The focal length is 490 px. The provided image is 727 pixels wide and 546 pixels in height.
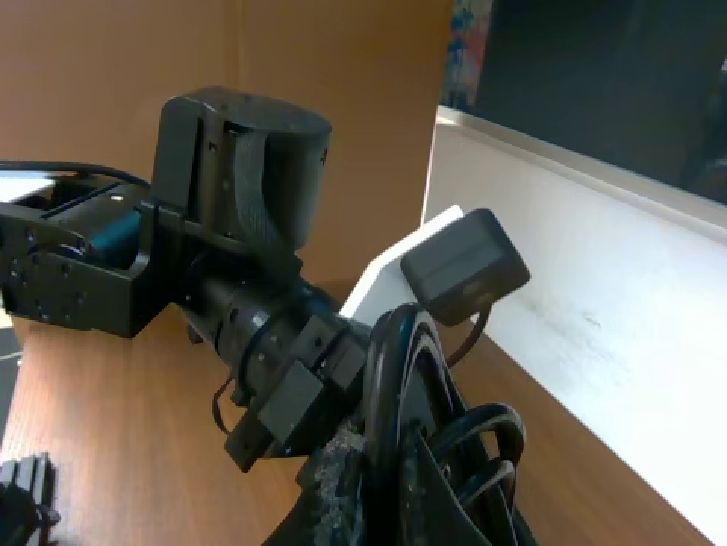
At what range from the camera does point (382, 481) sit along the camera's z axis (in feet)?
0.245

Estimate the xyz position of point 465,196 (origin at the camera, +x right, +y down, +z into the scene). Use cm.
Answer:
(21.2, -15.8, 100.5)

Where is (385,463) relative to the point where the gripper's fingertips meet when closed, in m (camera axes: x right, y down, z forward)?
(-0.001, -0.005, -0.019)

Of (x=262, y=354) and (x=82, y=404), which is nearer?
(x=262, y=354)

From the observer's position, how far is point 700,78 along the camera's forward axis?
2.074 ft

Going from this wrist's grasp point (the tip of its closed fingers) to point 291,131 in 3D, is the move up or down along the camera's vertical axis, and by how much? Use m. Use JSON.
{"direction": "up", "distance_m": 0.092}

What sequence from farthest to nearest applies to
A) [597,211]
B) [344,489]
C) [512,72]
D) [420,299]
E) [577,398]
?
[512,72] > [577,398] > [597,211] > [420,299] > [344,489]

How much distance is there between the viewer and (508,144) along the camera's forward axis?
0.878m

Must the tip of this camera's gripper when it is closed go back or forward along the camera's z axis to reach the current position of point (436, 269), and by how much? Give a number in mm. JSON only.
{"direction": "forward", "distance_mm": 94}

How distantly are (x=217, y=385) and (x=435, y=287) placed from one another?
0.694 m

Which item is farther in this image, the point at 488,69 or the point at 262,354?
the point at 488,69

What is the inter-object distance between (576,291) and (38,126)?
2.833 feet

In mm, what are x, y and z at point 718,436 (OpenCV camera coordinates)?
(441, 202, 585)

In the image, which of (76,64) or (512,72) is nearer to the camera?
(76,64)

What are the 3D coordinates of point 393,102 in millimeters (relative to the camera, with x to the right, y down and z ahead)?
(60, -339, 976)

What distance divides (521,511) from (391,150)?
710mm

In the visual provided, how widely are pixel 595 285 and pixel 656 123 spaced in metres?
0.251

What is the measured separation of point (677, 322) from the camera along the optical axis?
61.7cm

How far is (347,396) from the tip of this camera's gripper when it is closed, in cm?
7.9

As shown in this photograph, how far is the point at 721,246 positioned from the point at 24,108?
958 millimetres

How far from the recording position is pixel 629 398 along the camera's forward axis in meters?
0.699

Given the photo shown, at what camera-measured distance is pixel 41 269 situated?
0.743ft

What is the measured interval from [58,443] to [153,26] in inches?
24.15

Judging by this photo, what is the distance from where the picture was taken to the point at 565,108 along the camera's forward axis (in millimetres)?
851

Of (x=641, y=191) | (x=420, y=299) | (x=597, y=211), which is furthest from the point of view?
(x=597, y=211)

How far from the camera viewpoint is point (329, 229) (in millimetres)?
1070

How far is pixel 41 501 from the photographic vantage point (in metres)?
0.588
